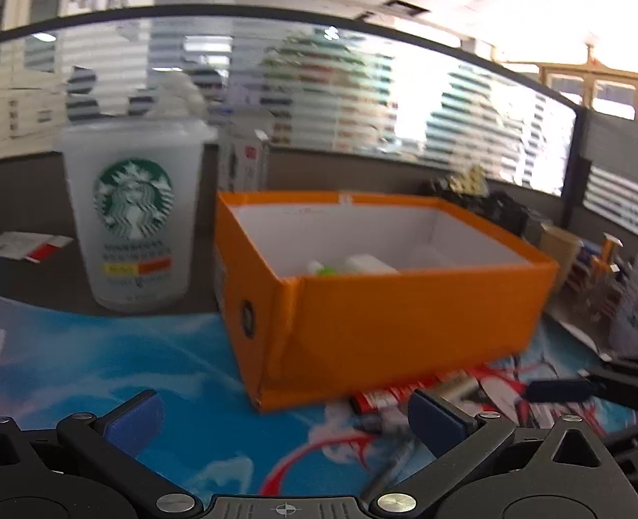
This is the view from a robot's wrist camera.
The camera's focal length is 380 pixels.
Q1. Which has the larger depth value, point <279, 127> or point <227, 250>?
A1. point <279, 127>

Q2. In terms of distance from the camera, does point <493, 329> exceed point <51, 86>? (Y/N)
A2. N

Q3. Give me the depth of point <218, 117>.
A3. roughly 517 millimeters

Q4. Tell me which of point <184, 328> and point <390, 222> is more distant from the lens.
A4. point <390, 222>

